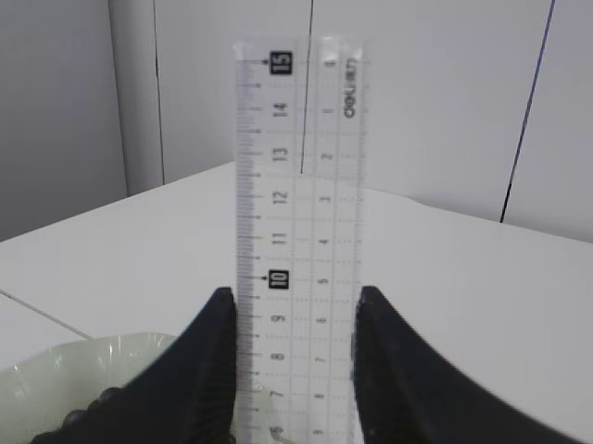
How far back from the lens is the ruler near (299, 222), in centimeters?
10.8

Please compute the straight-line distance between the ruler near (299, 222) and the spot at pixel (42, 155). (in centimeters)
118.3

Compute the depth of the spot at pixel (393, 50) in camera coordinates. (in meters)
0.794

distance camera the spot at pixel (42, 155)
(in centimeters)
110.8

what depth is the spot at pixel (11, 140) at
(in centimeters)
103.4

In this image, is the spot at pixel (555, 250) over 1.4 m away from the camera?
No

